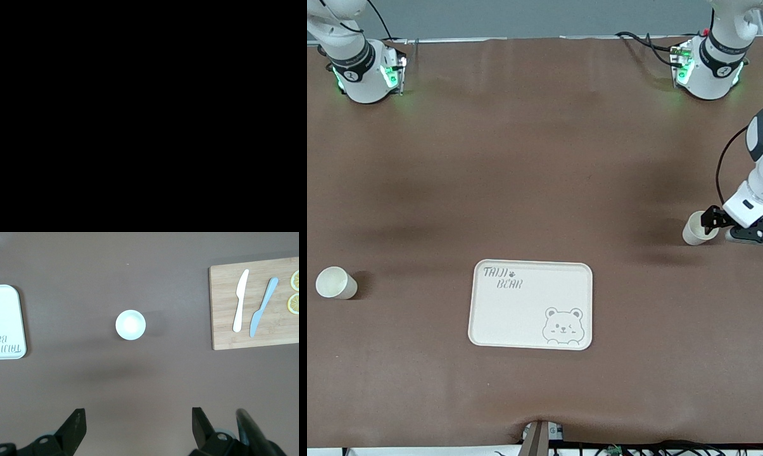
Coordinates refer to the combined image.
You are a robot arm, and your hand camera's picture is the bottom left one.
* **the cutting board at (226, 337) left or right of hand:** right
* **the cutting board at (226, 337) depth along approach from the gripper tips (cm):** 37
